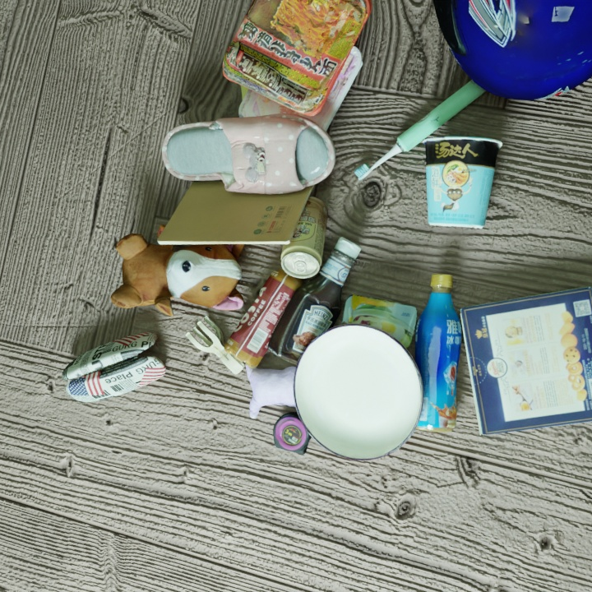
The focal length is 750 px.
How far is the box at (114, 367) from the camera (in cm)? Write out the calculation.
Edges: (66, 391), (161, 361)
Physical size ~ 15.6 cm
Apparent size = sqrt((161 - 66)**2 + (391 - 361)**2) = 100 px
Distance from the camera = focal length * physical size / apparent size = 750 * 15.6 / 100 = 117.0 cm
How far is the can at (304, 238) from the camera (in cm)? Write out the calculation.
Edges: (322, 201), (294, 277)
Physical size ~ 11.7 cm
Apparent size = sqrt((322 - 294)**2 + (277 - 201)**2) = 81 px
Distance from the camera = focal length * physical size / apparent size = 750 * 11.7 / 81 = 108.3 cm
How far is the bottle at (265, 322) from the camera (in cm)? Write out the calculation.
Edges: (288, 275), (238, 361)
Physical size ~ 14.6 cm
Apparent size = sqrt((288 - 238)**2 + (361 - 275)**2) = 99 px
Distance from the camera = focal length * physical size / apparent size = 750 * 14.6 / 99 = 110.6 cm
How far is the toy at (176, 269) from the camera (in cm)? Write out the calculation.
Edges: (112, 293), (241, 306)
Physical size ~ 19.4 cm
Apparent size = sqrt((241 - 112)**2 + (306 - 293)**2) = 130 px
Distance from the camera = focal length * physical size / apparent size = 750 * 19.4 / 130 = 111.9 cm
